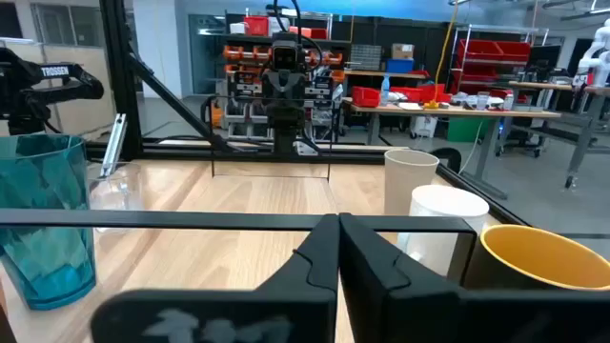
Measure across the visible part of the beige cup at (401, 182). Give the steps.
Physical span ≈ 6.7 cm
Edges: (385, 182), (431, 182)
Apparent span = 431 - 385 = 46 px
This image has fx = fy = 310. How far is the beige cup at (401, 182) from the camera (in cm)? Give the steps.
Depth = focal length * physical span / apparent span = 310 * 6.7 / 46 = 45.2 cm
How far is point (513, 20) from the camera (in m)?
4.652
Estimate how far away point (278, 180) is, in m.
0.525
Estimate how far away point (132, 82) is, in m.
0.668
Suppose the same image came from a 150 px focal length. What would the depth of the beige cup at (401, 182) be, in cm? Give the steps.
Depth = focal length * physical span / apparent span = 150 * 6.7 / 46 = 21.8 cm
